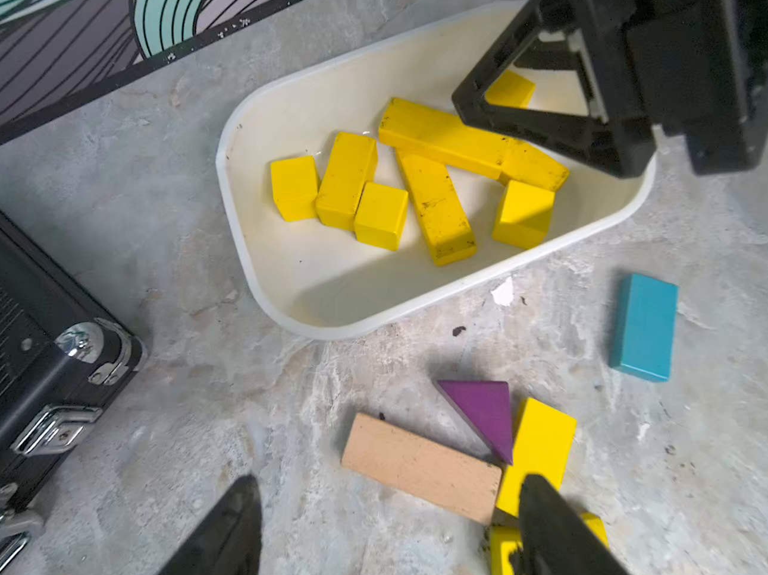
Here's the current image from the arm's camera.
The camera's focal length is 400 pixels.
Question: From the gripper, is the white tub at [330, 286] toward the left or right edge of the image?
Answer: left

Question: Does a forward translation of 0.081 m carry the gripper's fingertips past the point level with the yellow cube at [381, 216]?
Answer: no

